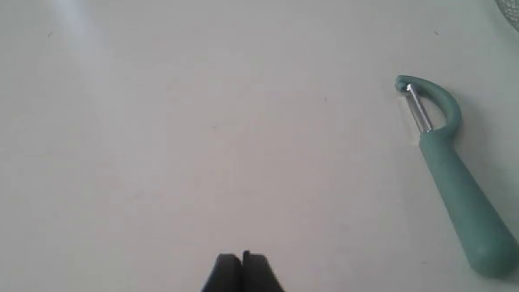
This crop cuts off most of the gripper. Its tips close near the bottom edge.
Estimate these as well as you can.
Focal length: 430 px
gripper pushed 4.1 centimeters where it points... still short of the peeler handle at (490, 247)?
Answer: yes
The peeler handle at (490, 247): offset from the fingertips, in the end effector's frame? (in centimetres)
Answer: right 12.4 / down 3.9 / forward 8.8
